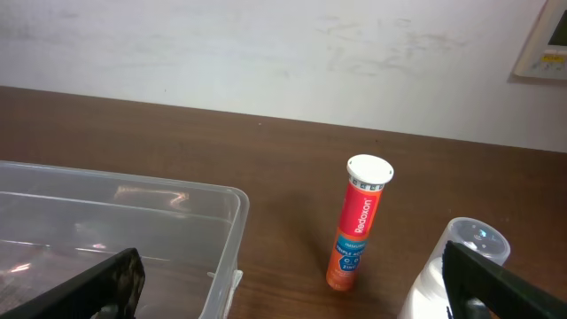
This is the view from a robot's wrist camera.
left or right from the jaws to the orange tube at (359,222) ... Right
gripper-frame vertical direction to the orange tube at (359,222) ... Down
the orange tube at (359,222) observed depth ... 22.9 centimetres
